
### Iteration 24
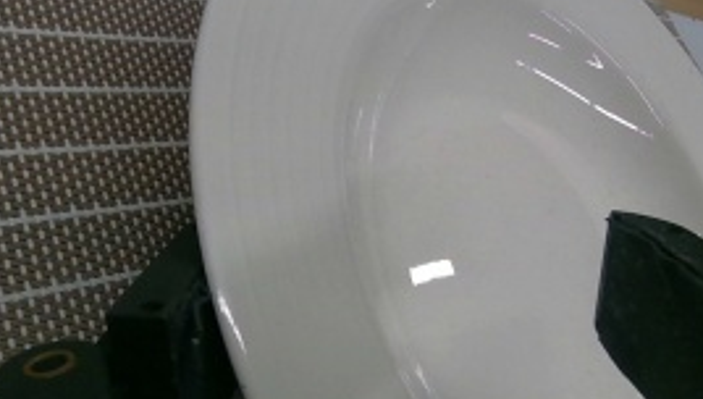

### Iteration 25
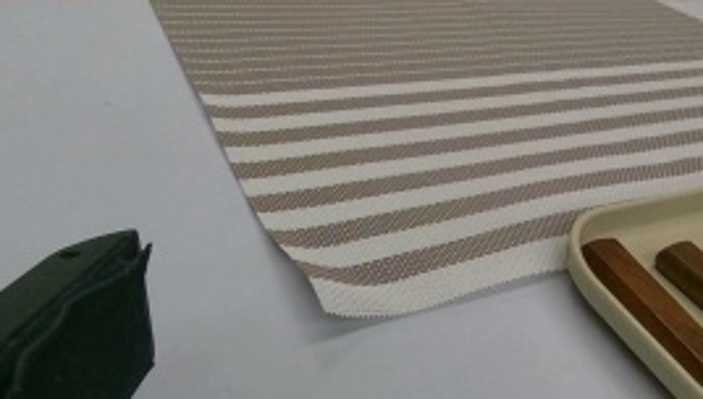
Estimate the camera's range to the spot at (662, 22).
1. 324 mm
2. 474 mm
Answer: 2. 474 mm
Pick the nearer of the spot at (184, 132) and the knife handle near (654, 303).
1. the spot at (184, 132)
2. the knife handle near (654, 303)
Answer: 2. the knife handle near (654, 303)
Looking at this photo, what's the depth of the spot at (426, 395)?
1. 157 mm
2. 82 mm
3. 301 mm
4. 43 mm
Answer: 1. 157 mm
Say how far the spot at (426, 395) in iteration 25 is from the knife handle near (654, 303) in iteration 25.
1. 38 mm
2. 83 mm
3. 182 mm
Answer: 2. 83 mm
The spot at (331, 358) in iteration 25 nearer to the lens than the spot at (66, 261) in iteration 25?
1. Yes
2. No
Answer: 2. No
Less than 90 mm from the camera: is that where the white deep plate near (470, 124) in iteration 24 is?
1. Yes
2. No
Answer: 2. No
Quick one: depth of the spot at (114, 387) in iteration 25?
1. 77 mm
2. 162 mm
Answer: 1. 77 mm
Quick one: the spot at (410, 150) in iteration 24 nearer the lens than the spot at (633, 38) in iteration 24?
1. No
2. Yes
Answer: 2. Yes
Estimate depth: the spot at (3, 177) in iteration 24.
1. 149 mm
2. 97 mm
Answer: 2. 97 mm
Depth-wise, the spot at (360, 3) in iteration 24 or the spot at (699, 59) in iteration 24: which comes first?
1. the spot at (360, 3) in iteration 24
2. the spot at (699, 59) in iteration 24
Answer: 1. the spot at (360, 3) in iteration 24
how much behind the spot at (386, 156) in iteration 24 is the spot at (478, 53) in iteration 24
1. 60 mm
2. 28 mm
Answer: 2. 28 mm
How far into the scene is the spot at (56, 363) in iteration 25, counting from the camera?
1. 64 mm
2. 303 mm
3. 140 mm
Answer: 1. 64 mm
